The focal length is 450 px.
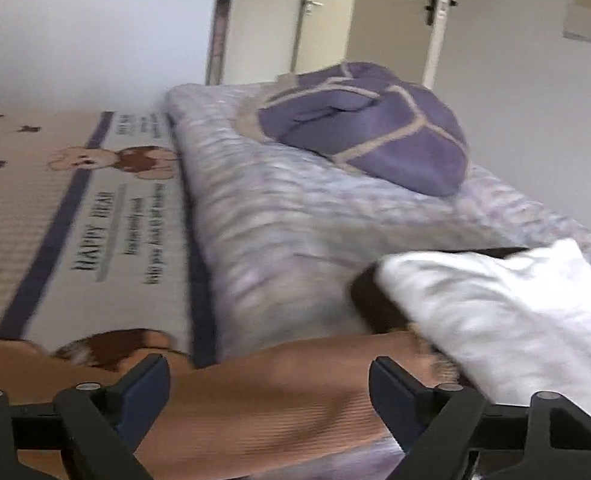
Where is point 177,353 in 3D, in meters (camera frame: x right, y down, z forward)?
(-0.096, 0.093, 0.354)

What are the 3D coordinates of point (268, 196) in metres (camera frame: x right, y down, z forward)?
(-0.029, -0.046, 0.483)

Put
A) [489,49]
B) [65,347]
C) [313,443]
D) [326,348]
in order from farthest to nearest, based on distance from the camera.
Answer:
[489,49]
[65,347]
[326,348]
[313,443]

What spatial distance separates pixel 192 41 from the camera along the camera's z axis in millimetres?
1570

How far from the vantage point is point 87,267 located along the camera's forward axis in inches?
17.99

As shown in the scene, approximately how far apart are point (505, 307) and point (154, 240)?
415 millimetres

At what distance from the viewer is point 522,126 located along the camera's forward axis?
1388 mm

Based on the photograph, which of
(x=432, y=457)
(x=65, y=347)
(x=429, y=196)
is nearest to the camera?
(x=432, y=457)

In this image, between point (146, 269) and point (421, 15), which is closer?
point (146, 269)

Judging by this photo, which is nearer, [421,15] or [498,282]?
[498,282]

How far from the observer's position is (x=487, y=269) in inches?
11.33

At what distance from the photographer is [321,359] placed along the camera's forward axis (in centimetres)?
26.5

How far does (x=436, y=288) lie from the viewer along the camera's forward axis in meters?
0.258

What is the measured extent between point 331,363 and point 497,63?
1564 mm

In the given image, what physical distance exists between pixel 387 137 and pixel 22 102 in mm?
1516

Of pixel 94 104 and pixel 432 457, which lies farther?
pixel 94 104

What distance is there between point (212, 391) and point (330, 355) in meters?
0.080

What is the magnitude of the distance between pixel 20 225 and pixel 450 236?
543 mm

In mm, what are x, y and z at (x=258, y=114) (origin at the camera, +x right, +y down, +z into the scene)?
(-58, -203, 708)

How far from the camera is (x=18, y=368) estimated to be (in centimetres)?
29.6

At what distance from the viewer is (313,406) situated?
0.245m

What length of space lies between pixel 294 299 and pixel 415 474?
0.277 metres

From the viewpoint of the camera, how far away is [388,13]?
1.930m
